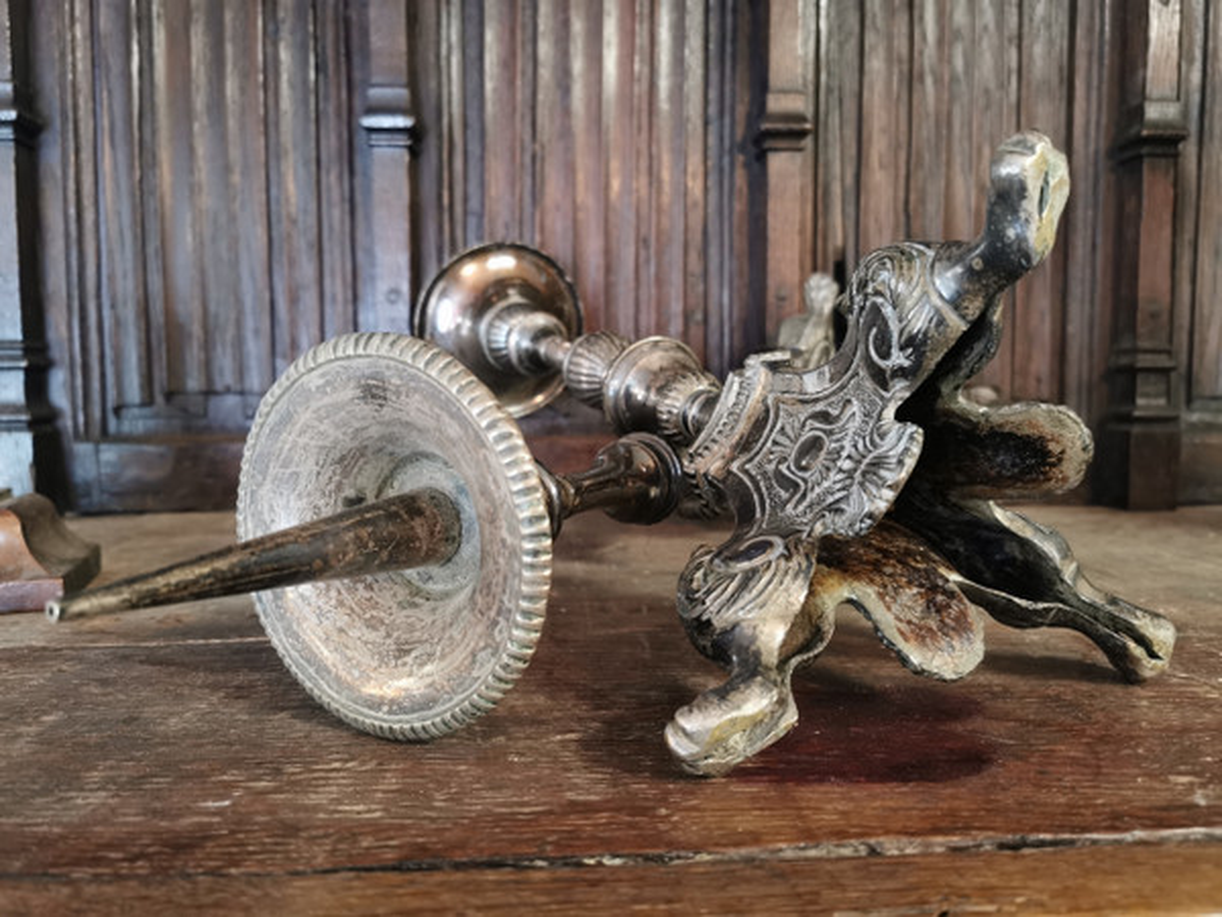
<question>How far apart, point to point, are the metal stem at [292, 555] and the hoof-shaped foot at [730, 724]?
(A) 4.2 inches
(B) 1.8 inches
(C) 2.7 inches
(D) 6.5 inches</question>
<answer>A</answer>
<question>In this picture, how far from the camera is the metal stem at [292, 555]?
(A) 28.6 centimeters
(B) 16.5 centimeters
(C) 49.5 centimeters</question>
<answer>A</answer>
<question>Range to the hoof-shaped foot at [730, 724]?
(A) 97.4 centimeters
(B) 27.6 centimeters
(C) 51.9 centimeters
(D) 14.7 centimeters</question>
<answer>B</answer>
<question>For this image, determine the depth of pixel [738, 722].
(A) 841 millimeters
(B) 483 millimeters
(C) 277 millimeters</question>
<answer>C</answer>
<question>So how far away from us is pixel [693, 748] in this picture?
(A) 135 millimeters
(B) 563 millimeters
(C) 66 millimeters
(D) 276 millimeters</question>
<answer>D</answer>
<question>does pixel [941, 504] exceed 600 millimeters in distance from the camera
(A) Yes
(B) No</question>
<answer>B</answer>
